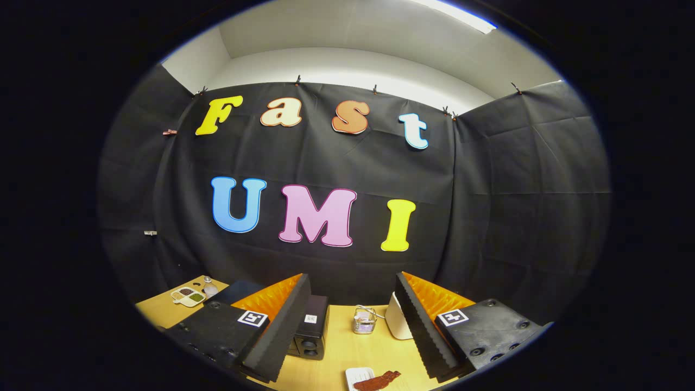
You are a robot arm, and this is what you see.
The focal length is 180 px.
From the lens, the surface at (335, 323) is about 0.54 meters away.
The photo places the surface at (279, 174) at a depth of 0.79 meters.
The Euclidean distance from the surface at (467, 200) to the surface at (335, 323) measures 0.95 meters.
